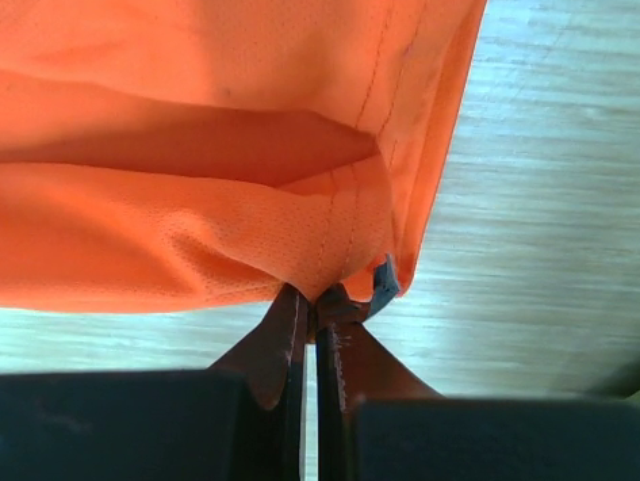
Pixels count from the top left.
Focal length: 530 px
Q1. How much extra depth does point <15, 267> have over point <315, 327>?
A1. Approx. 2.0 inches.

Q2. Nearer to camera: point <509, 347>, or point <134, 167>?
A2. Point <134, 167>.

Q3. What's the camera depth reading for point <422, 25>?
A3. Approx. 5.1 inches.

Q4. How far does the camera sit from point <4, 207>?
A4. Approx. 6.3 inches.

